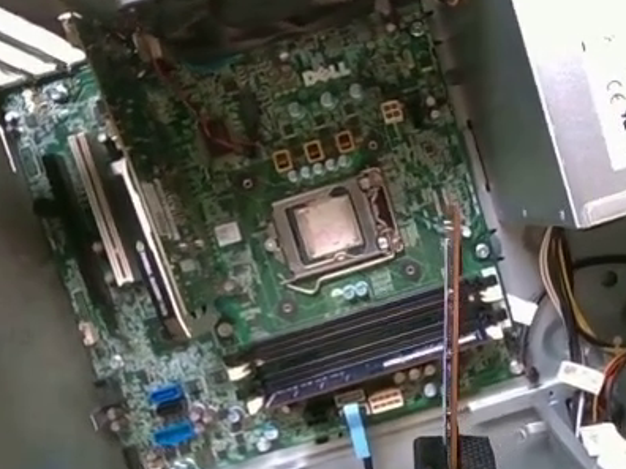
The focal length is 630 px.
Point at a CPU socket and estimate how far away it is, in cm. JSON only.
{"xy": [334, 229], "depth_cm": 35.8}
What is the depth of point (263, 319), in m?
0.367
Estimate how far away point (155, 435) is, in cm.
36.6
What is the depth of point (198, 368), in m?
0.368
